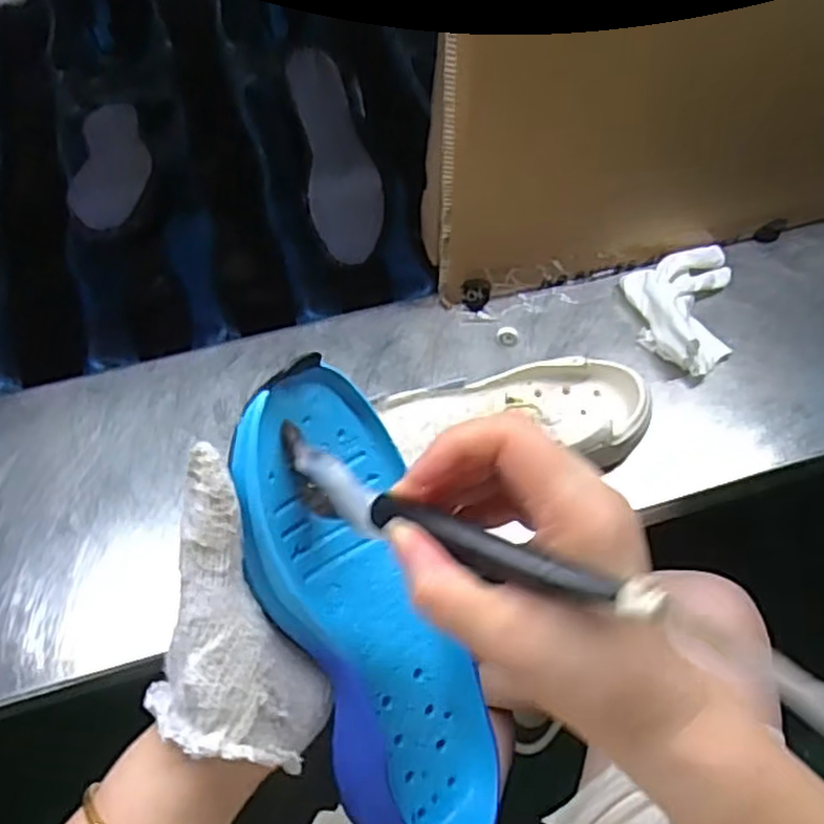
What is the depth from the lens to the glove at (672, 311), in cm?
64.8
